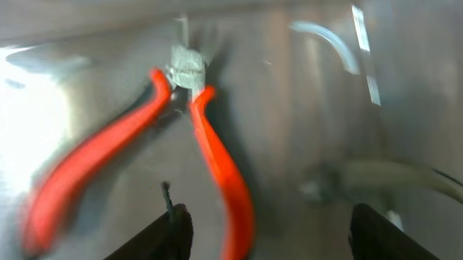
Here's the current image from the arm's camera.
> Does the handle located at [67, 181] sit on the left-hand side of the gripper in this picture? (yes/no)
Yes.
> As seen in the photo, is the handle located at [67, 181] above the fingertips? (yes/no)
Yes.
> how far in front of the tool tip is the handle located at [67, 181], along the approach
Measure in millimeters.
About 21 millimeters, forward only.
